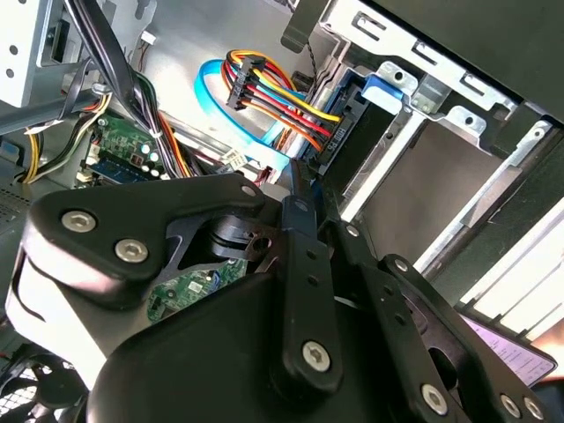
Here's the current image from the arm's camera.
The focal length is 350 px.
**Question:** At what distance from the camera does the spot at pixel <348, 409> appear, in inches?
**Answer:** 2.5

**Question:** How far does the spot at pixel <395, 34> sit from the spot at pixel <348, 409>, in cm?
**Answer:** 11.9

